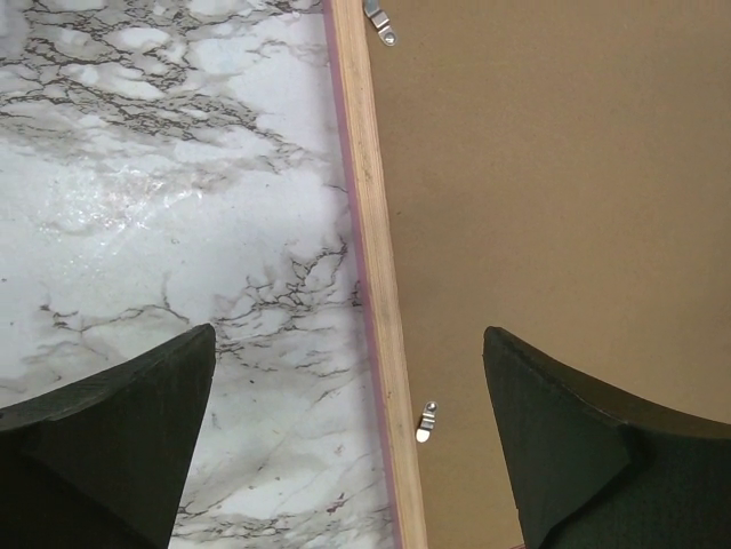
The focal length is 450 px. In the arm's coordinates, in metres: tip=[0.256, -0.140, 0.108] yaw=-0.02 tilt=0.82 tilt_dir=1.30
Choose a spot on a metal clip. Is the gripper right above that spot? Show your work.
Metal clip: at (427, 422)
Spot straight below the gripper: (311, 300)
Offset right in the picture ~ 0.065 m
Offset up in the picture ~ -0.073 m
Picture right, in the arm's axes = (cos(yaw), sin(yaw)) = (cos(-0.02), sin(-0.02)) = (1.000, -0.020)
Picture up, in the arm's axes = (-sin(yaw), cos(yaw)) = (0.020, 1.000)
Move = offset right * picture right + offset up * picture up = 0.065 * (1.000, -0.020) + (-0.073) * (0.020, 1.000) = (0.064, -0.074) m
Target = tip + move = (0.256, -0.140) + (0.064, -0.074) = (0.320, -0.214) m
Length of the move = sqrt(0.064**2 + (-0.074)**2) = 0.098 m
Lined up (within 0.02 m)? 0.098 >= 0.02, so no
